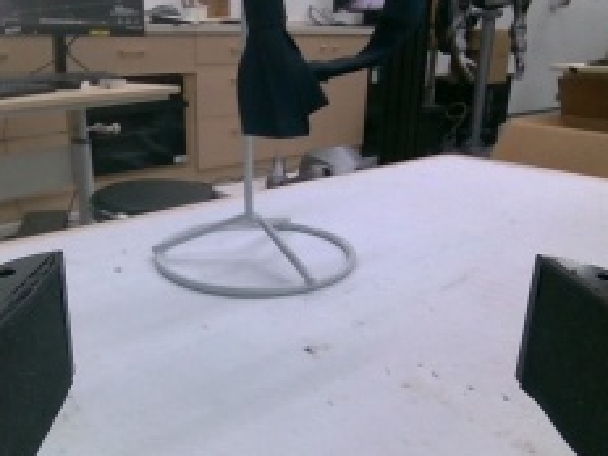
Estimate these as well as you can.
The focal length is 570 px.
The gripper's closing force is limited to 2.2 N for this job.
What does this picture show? It shows a dark cloth hanging on a light-coloured metal stand on a white table, with two black gripper fingers at the sides and a cluttered workroom with wooden drawers behind.
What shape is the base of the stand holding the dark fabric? The base of the stand is a round ring.
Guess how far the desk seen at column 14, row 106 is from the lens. about 133 cm
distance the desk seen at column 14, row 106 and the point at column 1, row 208 about 124 cm
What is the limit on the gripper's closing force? The gripper's closing force is limited to 2.2 N.
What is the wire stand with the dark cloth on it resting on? The wire stand is resting on a white tabletop.
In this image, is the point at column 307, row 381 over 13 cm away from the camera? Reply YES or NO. YES
